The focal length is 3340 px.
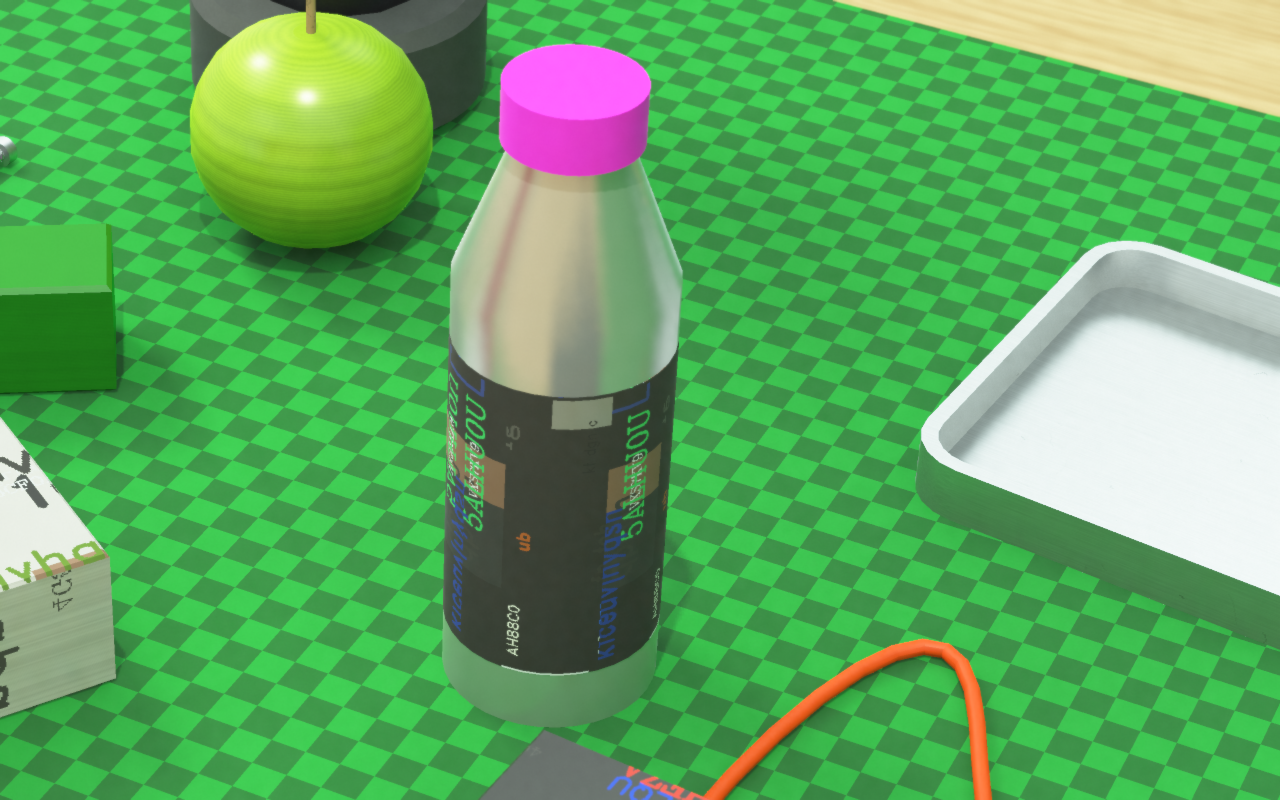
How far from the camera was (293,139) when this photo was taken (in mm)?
849

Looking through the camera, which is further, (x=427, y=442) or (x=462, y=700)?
(x=427, y=442)

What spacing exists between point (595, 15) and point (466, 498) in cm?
32.1

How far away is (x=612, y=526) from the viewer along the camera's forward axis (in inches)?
27.81

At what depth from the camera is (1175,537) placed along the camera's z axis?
79.8cm

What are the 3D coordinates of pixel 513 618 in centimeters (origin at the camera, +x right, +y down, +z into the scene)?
(-2.7, 4.7, 71.9)

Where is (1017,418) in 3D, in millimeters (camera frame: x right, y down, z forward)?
(94, 5, 835)

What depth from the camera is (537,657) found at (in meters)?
0.723

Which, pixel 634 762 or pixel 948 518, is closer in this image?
pixel 634 762

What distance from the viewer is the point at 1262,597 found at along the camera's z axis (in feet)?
2.511

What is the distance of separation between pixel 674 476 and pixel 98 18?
272 mm

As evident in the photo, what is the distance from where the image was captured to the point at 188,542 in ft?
2.565

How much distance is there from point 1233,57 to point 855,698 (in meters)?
1.704

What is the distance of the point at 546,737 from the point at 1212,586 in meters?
0.214

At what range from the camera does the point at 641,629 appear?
0.732 meters

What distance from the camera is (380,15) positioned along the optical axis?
3.021 ft

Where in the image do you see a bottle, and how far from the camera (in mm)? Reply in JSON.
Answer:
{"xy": [560, 402], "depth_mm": 684}

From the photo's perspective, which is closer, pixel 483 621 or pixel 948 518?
pixel 483 621
